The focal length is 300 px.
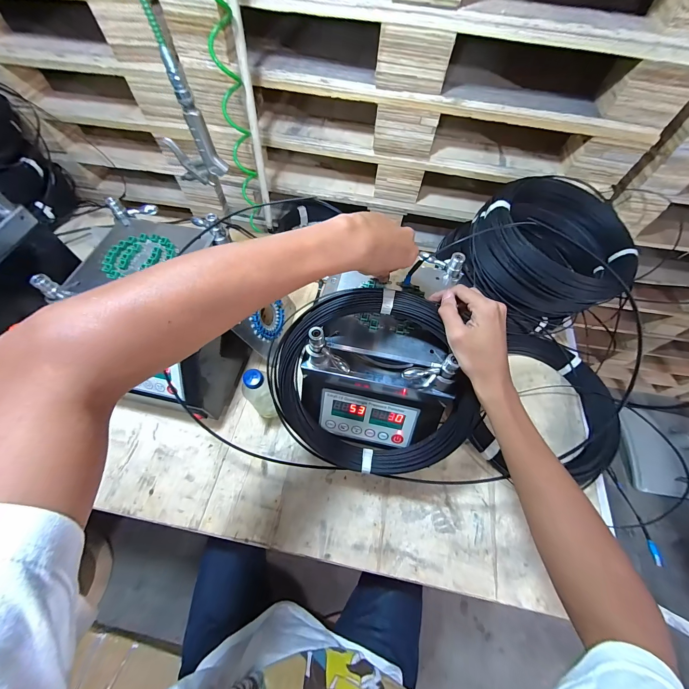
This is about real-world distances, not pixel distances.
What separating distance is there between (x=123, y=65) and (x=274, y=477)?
101.9 centimetres

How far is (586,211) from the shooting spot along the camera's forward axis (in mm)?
673

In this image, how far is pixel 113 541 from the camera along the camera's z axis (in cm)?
119.4

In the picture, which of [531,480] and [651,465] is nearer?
[531,480]

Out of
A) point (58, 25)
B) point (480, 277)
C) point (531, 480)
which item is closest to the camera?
point (531, 480)

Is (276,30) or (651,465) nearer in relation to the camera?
(276,30)

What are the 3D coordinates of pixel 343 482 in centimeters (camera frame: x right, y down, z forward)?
(-0.1, 26.4, 56.8)

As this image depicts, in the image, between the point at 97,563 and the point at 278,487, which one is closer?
the point at 278,487

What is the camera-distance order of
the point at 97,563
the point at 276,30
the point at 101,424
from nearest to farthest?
the point at 101,424
the point at 276,30
the point at 97,563

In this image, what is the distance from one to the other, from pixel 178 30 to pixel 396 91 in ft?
1.586

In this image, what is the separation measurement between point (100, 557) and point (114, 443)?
3.279 feet

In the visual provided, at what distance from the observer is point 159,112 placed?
0.808 m

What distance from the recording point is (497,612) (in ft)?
3.585

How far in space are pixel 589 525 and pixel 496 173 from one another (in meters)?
0.767

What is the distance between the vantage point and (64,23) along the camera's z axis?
0.851 m

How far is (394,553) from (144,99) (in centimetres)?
120.4

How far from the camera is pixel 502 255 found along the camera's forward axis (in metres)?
0.597

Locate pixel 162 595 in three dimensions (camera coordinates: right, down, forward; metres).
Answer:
(-0.691, 0.950, 1.120)

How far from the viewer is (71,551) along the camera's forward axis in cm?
15.0

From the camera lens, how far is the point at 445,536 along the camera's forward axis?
52.9 cm

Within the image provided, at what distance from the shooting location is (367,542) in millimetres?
524

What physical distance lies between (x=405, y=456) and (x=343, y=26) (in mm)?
1005

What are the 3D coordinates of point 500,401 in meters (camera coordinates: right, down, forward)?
(0.177, 0.064, 0.335)
